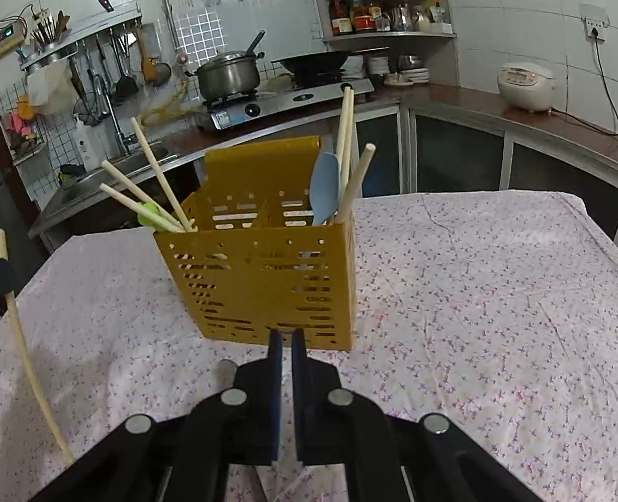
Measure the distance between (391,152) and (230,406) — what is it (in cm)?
142.6

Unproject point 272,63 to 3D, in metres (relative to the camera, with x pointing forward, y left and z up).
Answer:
(1.351, 0.165, 0.951)

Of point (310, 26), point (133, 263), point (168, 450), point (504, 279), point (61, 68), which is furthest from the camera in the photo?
point (310, 26)

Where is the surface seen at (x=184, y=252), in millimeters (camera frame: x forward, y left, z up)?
(234, 99, -1)

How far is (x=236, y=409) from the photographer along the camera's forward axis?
0.233 ft

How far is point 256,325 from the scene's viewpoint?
0.890 ft

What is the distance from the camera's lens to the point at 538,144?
0.760 m

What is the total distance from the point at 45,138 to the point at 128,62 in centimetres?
53.9

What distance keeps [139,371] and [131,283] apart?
0.160m

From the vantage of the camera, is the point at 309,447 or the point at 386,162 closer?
the point at 309,447

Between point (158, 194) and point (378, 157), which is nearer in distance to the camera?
point (158, 194)

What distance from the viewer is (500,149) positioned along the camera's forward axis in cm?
92.4

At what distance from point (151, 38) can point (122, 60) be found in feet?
0.545

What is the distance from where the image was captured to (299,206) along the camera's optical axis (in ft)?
0.916

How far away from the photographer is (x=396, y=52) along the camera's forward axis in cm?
154.8

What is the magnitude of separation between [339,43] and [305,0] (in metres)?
0.330

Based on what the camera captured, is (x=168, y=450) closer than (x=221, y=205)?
Yes

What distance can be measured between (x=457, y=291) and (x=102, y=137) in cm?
151.1

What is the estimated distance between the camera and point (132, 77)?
1.048 metres

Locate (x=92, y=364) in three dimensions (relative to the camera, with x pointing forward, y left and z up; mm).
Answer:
(274, 246, -131)

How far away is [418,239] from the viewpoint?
379 millimetres

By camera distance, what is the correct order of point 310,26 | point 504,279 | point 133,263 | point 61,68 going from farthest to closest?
point 310,26 > point 61,68 > point 133,263 > point 504,279

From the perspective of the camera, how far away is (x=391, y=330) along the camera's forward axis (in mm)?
280
